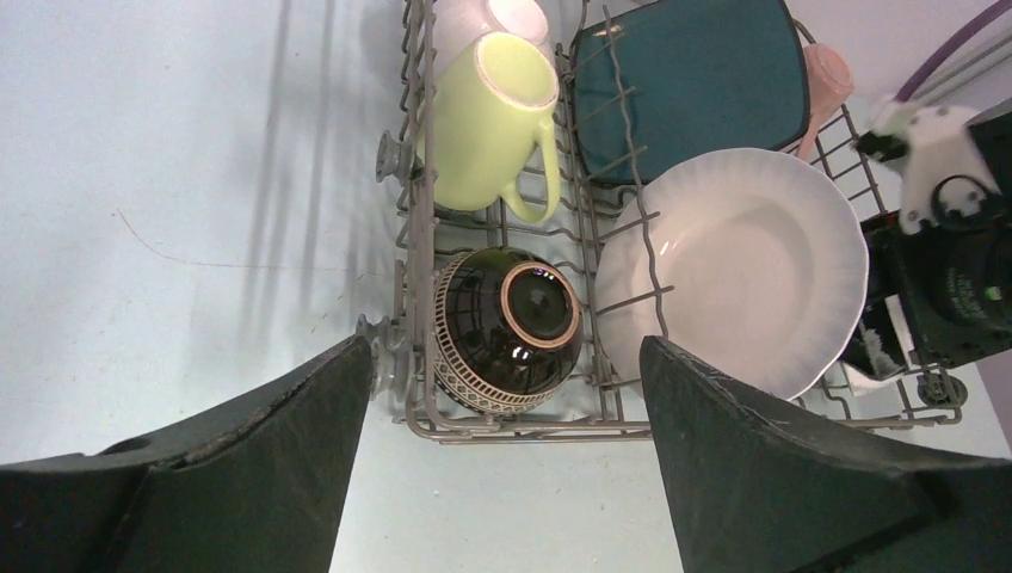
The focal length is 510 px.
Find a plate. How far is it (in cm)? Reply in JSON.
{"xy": [760, 251], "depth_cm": 33.2}
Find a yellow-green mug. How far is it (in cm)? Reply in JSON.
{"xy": [497, 86], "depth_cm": 29.3}
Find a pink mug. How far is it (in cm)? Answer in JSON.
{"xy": [831, 82], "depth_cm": 47.3}
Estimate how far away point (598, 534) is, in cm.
34.3
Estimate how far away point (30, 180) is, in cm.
27.8
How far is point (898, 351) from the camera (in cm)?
32.0
